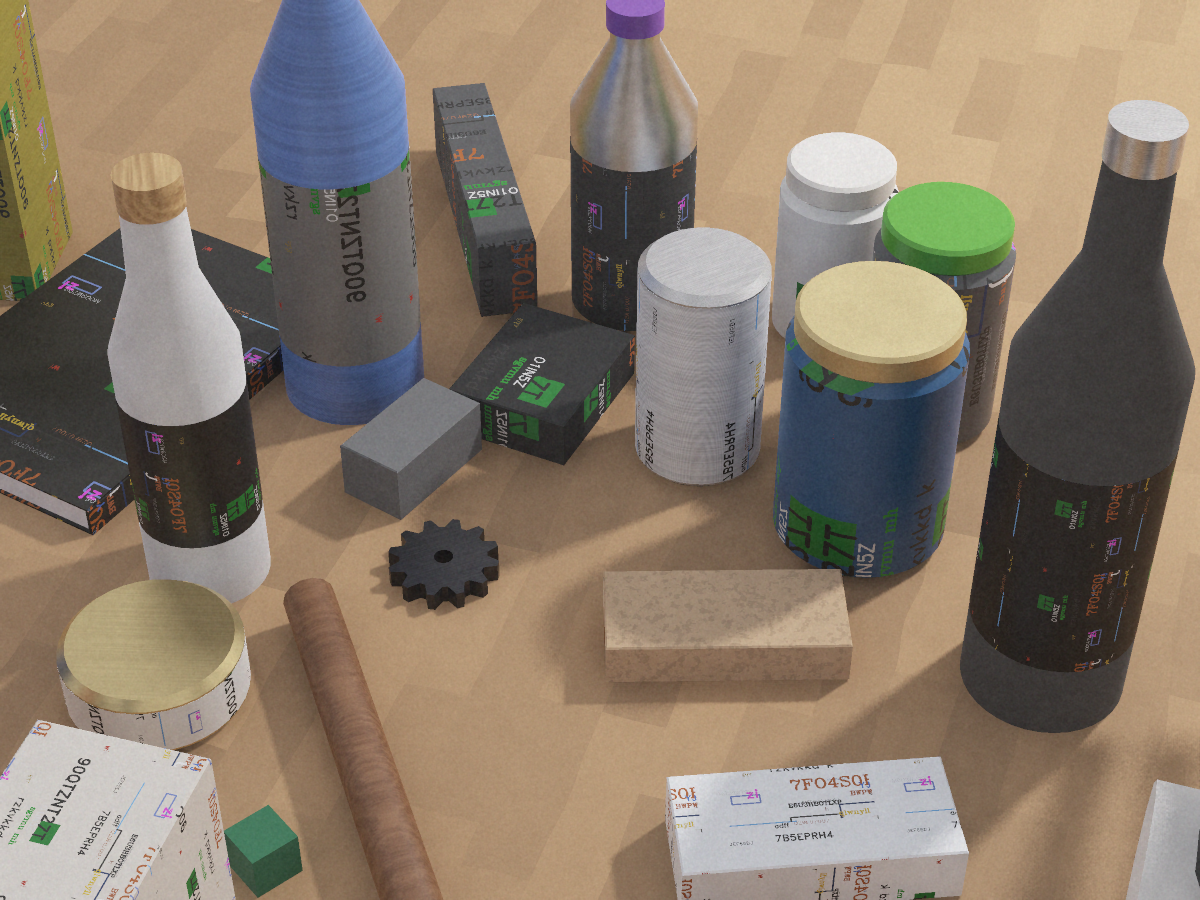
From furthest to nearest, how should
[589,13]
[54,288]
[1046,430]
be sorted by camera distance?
[589,13]
[54,288]
[1046,430]

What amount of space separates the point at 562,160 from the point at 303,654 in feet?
1.524

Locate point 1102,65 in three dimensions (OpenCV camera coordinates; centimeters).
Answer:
(33.8, -25.9, 143.0)

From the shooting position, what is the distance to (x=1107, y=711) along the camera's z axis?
0.977m

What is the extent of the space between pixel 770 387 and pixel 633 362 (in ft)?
0.250

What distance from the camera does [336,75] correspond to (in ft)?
3.325

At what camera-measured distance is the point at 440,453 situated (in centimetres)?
108.8

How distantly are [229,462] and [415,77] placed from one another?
19.84 inches

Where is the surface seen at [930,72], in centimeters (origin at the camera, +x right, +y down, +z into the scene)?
(22.1, -25.3, 142.3)

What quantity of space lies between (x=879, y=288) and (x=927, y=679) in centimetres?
18.5

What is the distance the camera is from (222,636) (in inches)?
38.15

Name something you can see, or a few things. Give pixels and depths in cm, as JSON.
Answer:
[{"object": "block", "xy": [411, 448], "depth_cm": 107.4}, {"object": "can", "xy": [701, 355], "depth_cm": 104.1}]

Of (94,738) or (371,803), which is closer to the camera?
(94,738)

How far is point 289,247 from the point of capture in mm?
1074

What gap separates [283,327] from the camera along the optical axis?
1.119m

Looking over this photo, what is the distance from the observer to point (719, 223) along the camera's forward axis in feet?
4.219

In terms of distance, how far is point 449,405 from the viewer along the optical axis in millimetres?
1100

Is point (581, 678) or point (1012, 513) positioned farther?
point (581, 678)
